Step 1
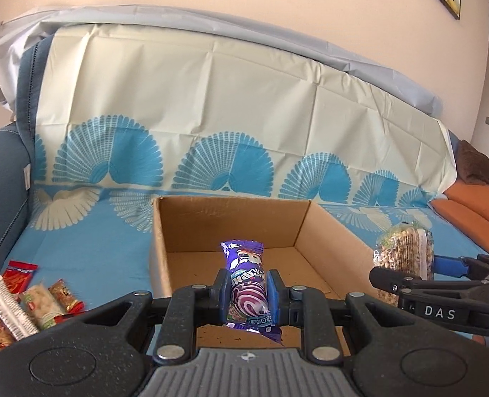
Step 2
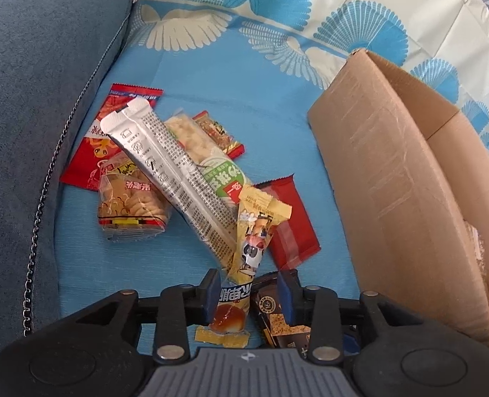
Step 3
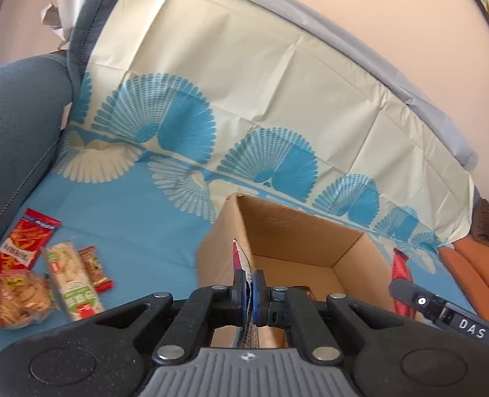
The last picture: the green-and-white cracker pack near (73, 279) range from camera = 23.6cm.
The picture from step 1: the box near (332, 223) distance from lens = 42.0cm.
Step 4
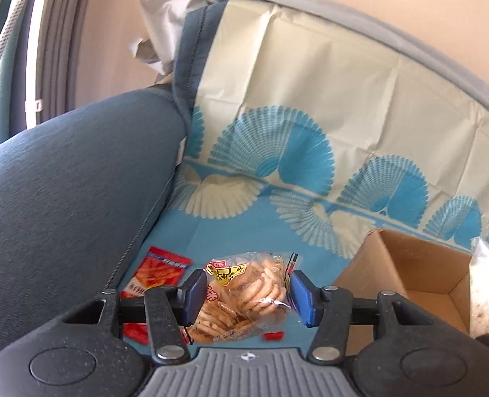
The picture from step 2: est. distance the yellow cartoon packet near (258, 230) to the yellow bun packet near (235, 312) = 5.8cm.
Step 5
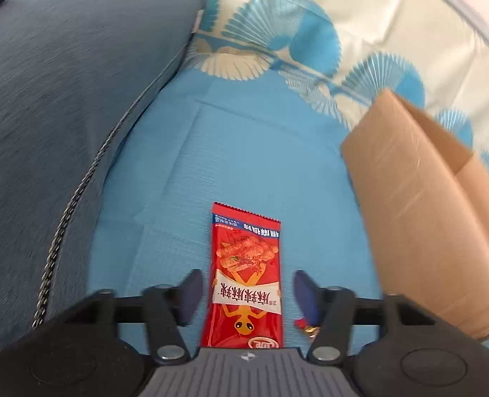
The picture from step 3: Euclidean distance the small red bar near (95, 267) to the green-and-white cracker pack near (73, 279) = 4.3cm.
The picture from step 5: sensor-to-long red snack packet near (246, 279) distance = 20.2cm.
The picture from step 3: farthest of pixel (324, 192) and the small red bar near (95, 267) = Pixel (324, 192).
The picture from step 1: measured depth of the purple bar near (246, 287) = 13.4cm.
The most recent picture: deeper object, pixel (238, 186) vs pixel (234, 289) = Pixel (238, 186).
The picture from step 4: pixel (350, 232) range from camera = 53.3cm.
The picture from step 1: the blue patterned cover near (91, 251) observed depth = 39.4cm.
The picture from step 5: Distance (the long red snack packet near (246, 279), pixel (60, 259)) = 13.7cm.
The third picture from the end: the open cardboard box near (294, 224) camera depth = 40.2cm.
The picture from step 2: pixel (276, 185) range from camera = 23.3cm.
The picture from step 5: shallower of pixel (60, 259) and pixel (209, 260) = Pixel (60, 259).
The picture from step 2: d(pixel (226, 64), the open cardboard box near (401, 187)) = 28.9cm.
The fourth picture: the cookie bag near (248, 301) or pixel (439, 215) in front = The cookie bag near (248, 301).
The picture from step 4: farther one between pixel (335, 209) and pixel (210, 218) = Pixel (335, 209).
